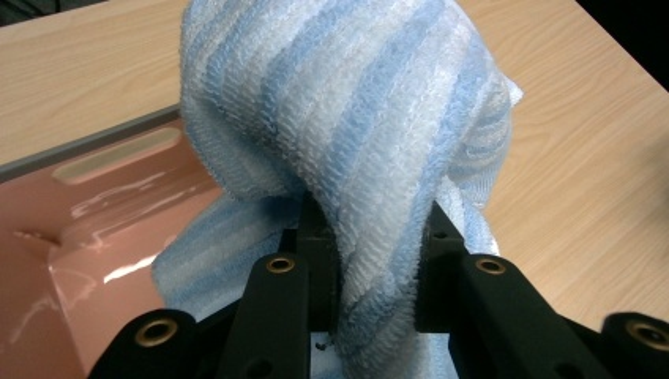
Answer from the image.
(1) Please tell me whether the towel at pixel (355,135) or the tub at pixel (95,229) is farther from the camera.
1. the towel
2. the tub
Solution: 2.
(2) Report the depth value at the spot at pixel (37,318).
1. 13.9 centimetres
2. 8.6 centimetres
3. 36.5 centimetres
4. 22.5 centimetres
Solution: 4.
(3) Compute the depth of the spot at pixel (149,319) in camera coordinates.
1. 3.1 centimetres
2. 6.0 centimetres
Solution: 2.
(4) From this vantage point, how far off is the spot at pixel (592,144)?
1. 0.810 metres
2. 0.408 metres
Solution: 2.
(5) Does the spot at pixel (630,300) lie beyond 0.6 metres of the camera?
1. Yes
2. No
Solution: 2.
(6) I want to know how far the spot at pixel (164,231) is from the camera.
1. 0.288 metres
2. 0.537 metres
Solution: 1.
